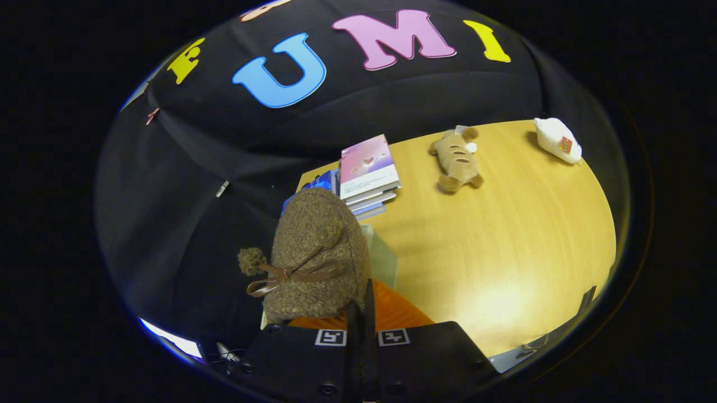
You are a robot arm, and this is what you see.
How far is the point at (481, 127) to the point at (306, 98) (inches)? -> 26.4 inches.
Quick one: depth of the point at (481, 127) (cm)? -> 53.4 centimetres.
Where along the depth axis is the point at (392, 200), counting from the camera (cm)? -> 51.8 centimetres.
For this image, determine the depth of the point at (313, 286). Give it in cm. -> 10.9 centimetres.
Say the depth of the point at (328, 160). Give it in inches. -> 32.2 inches.
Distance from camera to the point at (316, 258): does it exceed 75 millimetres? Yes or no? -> Yes.
